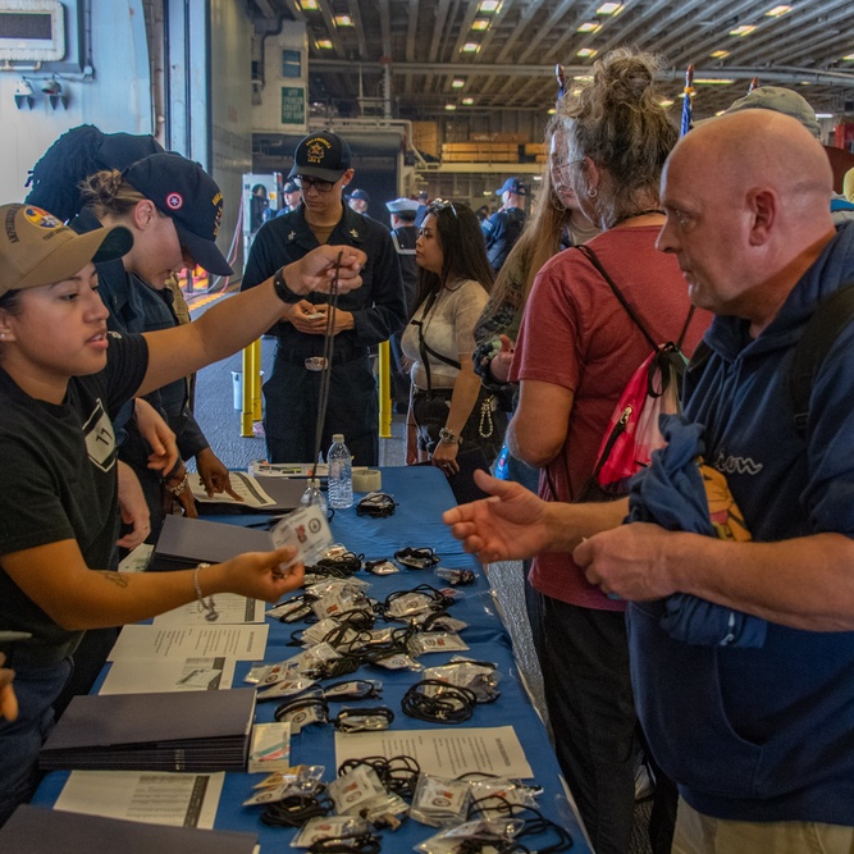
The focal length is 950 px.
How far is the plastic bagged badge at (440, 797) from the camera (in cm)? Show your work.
Endpoints: (413, 795), (469, 809)
Physical size ≈ 8.3 cm
Apparent size = sqrt((469 - 413)^2 + (809 - 795)^2) = 58 px
Distance from the camera = focal length * physical size / apparent size = 950 * 8.3 / 58 = 135.9 cm
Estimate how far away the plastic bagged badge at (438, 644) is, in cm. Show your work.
Endpoints: (407, 647), (463, 641)
Physical size ≈ 11.7 cm
Apparent size = sqrt((463 - 407)^2 + (647 - 641)^2) = 56 px
Distance from the camera = focal length * physical size / apparent size = 950 * 11.7 / 56 = 198.5 cm
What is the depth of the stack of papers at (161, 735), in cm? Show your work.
Endpoints: (44, 742), (251, 732)
Physical size ≈ 32.9 cm
Apparent size = sqrt((251 - 44)^2 + (742 - 732)^2) = 207 px
Distance from the camera = focal length * physical size / apparent size = 950 * 32.9 / 207 = 151.0 cm
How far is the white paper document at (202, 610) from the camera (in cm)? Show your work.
Endpoints: (154, 618), (265, 615)
Physical size ≈ 24.9 cm
Apparent size = sqrt((265 - 154)^2 + (618 - 615)^2) = 111 px
Distance from the camera = focal length * physical size / apparent size = 950 * 24.9 / 111 = 213.1 cm
